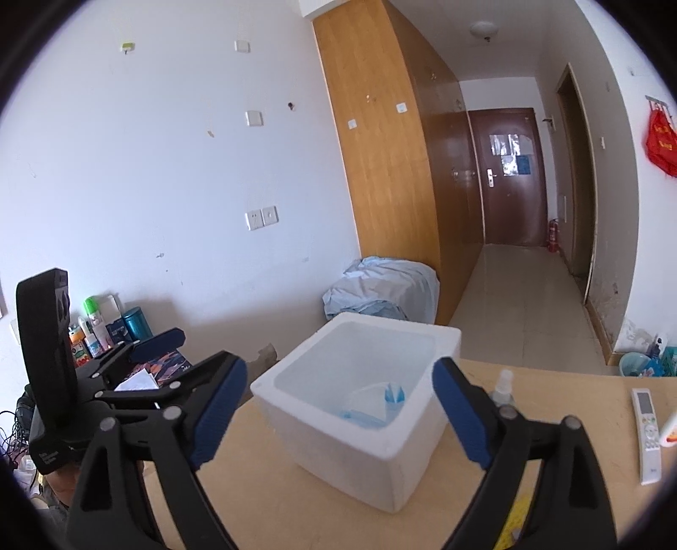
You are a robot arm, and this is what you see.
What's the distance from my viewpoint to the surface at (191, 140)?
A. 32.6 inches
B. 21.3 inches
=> A.
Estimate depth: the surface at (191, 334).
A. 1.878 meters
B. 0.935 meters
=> B.
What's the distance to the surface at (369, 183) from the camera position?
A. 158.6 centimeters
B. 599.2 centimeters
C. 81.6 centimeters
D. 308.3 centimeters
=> A.
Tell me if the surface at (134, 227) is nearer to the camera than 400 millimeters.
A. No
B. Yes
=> A.
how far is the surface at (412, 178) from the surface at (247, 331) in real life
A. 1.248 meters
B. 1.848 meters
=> A.
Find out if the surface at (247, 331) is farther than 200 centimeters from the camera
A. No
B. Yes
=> A.
